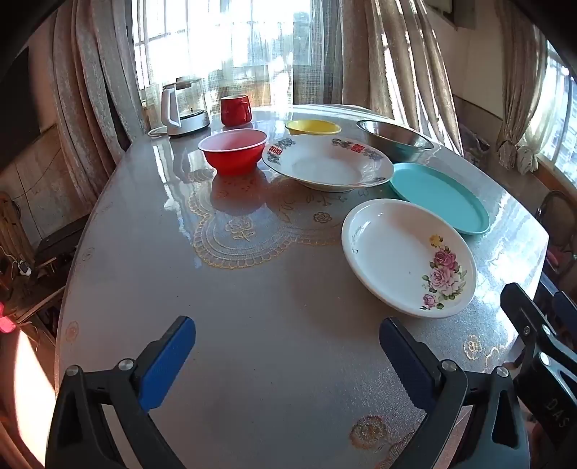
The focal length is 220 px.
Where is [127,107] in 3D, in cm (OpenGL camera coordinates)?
(-69.8, 63.2, -62.5)

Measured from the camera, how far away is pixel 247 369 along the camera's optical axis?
0.142 meters

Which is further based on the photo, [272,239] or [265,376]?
[272,239]

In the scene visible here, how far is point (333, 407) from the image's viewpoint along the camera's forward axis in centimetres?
12.2

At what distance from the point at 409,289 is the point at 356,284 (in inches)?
2.00

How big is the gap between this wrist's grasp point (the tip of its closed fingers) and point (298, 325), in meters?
0.045

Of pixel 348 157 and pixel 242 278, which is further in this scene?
pixel 348 157

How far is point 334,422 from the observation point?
0.115 metres

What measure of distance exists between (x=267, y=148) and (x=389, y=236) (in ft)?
0.732

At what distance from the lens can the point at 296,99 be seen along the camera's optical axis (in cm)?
100.1

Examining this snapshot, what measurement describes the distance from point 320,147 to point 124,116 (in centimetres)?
90.8

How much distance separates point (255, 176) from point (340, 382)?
0.977ft

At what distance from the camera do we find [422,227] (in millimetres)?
227

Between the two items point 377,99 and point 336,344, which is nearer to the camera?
point 336,344

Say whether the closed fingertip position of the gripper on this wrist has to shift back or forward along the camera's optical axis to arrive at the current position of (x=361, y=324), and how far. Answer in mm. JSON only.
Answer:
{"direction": "forward", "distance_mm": 36}

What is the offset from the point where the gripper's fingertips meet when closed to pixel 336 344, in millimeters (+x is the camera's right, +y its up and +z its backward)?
(38, -36, -25)

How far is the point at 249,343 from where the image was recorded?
0.512 feet

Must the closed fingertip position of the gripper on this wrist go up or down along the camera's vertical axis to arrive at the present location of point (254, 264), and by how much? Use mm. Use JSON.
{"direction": "up", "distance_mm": 22}

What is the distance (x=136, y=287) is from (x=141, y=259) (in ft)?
0.128

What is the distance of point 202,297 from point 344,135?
501 mm

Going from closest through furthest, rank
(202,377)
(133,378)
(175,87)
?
1. (133,378)
2. (202,377)
3. (175,87)

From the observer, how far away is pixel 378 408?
0.388ft

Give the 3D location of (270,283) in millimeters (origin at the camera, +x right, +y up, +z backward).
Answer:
(-15, -28, -194)

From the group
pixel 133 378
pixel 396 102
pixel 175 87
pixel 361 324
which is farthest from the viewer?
pixel 396 102

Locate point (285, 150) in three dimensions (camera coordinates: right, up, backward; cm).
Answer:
(-0.2, 16.5, -33.8)

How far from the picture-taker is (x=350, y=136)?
0.489 m

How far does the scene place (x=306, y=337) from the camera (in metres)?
0.160
